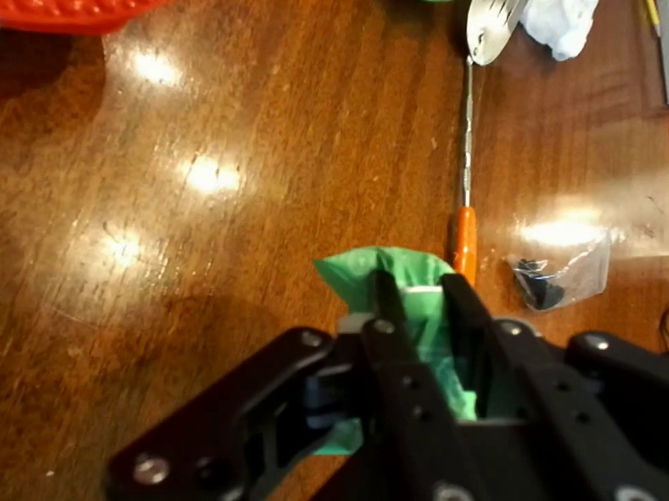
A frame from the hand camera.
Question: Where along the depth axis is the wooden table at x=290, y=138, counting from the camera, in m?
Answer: 0.267 metres

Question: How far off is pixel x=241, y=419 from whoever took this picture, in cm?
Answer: 9.3 centimetres

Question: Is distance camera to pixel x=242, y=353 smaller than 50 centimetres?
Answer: yes

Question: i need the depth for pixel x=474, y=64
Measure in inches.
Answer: 15.0 inches

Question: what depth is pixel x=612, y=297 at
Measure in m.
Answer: 0.488 metres

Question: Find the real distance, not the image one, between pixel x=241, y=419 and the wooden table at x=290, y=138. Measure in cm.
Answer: 19.6 centimetres

